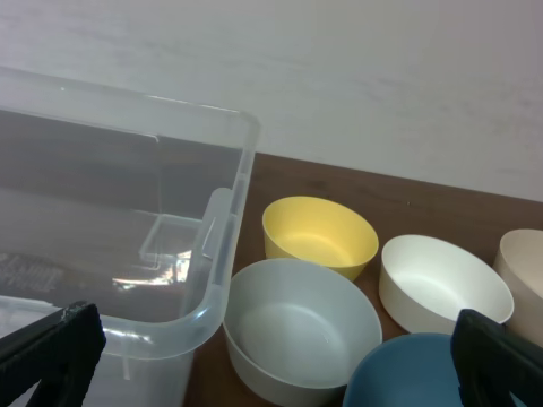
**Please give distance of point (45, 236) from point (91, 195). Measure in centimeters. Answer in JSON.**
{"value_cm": 6.2}

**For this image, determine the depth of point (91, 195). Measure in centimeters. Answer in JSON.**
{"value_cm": 38.4}

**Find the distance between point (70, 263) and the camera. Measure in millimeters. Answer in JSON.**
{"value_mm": 320}

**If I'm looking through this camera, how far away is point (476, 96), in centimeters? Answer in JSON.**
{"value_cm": 54.9}

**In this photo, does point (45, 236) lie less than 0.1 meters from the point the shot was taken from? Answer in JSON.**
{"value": false}

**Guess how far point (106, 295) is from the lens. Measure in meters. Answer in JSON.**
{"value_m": 0.299}

